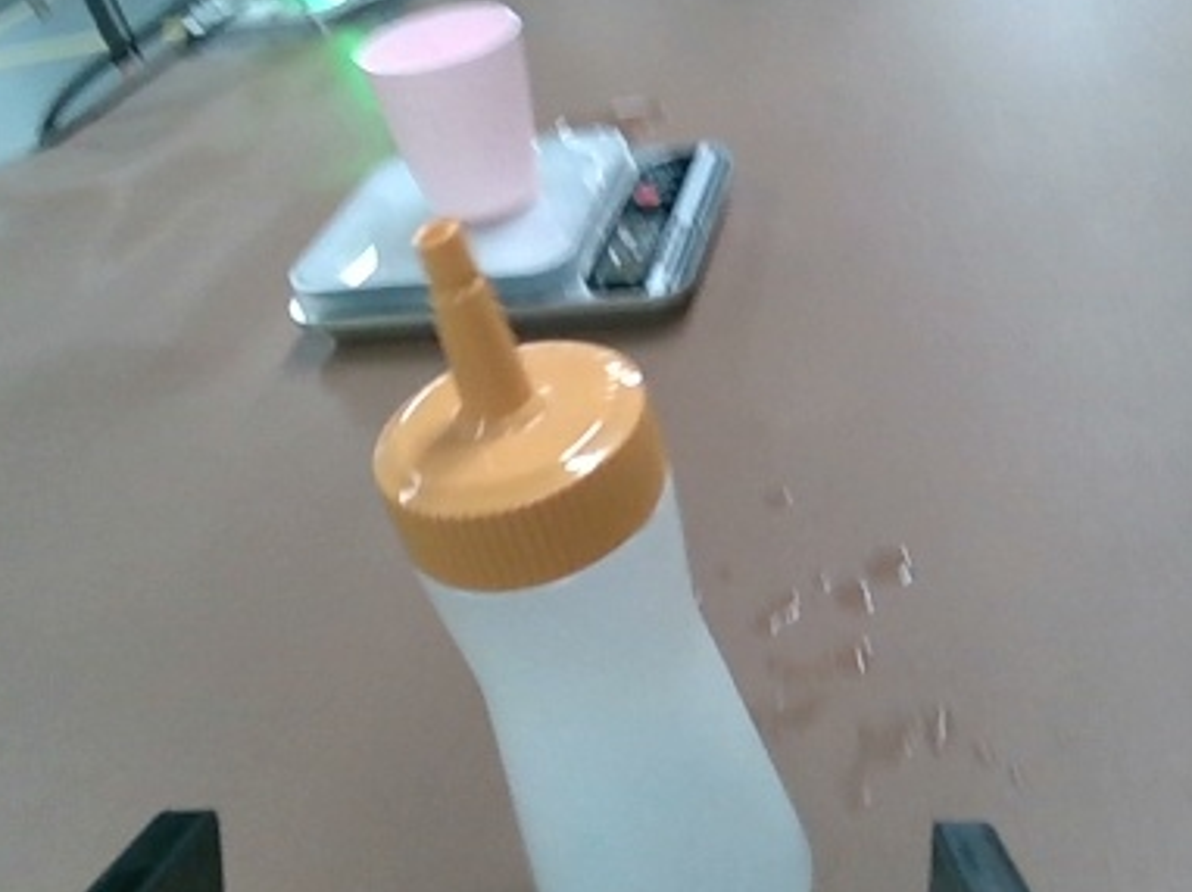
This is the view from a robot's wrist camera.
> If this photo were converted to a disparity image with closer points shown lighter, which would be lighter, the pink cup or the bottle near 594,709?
the bottle
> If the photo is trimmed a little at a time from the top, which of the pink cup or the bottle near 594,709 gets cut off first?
the pink cup
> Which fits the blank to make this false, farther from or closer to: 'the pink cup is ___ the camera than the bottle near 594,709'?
closer to
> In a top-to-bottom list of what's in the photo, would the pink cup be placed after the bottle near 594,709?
no
